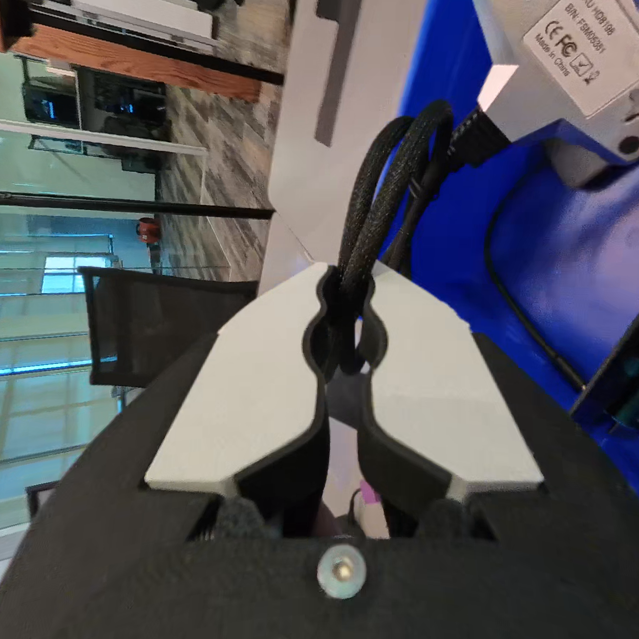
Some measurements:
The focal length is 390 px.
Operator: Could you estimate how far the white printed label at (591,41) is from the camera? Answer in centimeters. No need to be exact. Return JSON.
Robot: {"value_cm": 13}
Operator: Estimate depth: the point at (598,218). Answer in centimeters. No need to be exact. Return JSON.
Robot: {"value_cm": 21}
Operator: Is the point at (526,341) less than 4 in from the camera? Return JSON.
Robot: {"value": false}
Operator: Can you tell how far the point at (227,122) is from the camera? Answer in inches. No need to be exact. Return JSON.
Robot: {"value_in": 128}
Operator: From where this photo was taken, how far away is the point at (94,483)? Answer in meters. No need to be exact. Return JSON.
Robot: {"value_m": 0.07}
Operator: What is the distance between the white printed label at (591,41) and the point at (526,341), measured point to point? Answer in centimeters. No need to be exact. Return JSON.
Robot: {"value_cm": 18}
